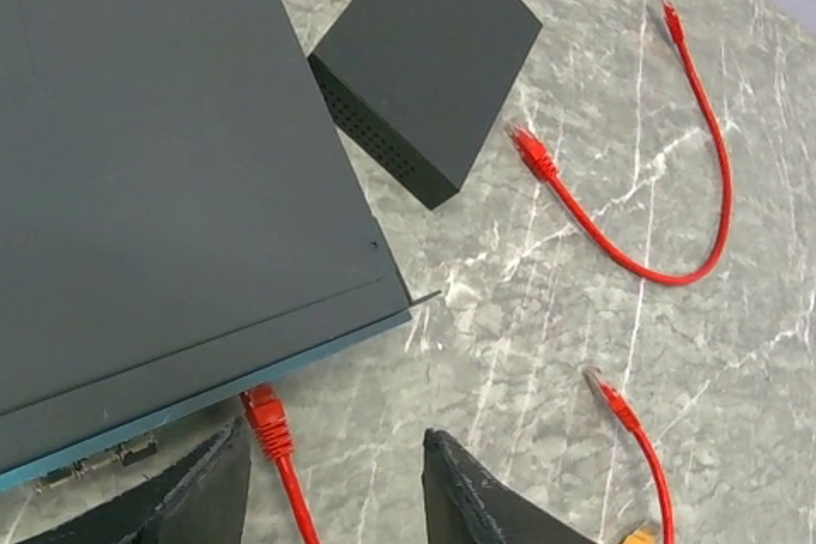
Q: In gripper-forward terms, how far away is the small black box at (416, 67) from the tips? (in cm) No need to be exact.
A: Approximately 26 cm.
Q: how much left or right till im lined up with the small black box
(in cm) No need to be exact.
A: Right: 3 cm.
